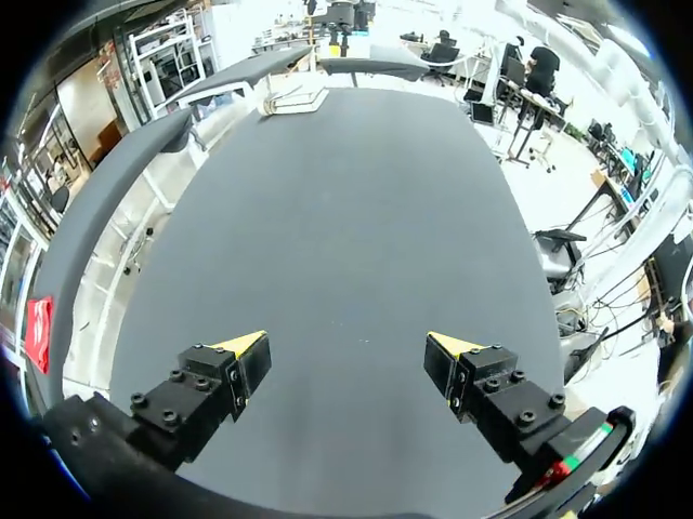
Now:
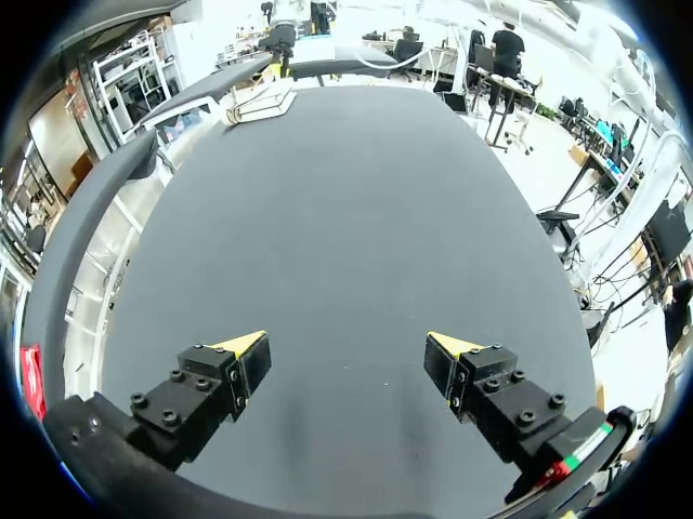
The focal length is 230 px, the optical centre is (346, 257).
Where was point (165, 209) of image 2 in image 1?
[201, 185]
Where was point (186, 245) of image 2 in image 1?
[221, 218]
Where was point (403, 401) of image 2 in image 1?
[384, 364]
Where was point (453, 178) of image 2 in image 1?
[458, 188]
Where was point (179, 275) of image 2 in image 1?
[212, 242]
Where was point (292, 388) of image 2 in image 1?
[297, 340]
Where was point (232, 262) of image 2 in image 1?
[261, 236]
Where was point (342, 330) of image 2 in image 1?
[344, 299]
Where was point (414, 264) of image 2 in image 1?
[410, 255]
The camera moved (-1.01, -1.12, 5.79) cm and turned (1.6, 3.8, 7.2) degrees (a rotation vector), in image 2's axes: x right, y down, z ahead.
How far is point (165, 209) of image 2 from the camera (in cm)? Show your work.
Match in image 1: (201, 185)
Lens distortion: too large to triangulate
Depth by eye ≈ 32.3 cm
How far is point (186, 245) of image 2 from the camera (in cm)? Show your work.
Match in image 1: (221, 218)
Lens distortion: too large to triangulate
Depth by eye ≈ 27.3 cm
